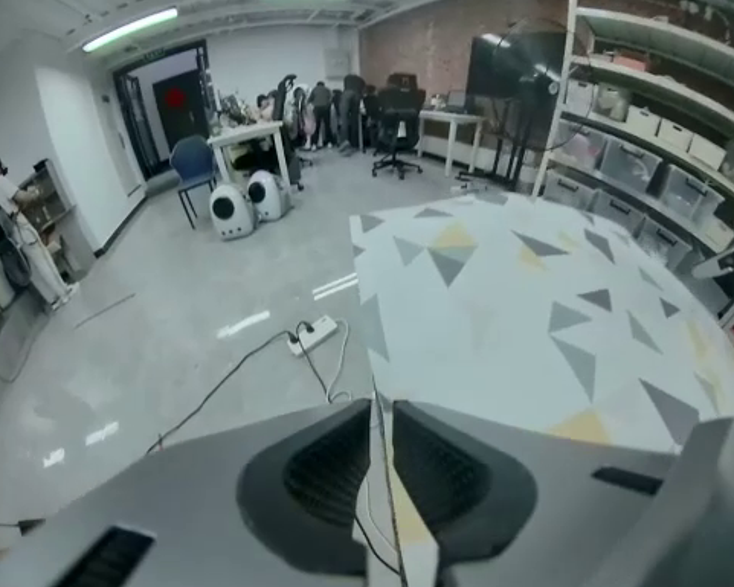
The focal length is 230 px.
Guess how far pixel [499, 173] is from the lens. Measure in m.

Approx. 2.422 m.

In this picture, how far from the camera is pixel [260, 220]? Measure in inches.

Approx. 72.7 in.

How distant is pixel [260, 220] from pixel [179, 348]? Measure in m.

Approx. 1.251 m.

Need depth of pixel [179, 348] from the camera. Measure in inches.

Approx. 39.0 in.

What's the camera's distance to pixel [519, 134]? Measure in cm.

Approx. 187.9 cm.

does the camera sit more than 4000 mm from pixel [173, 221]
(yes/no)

No.

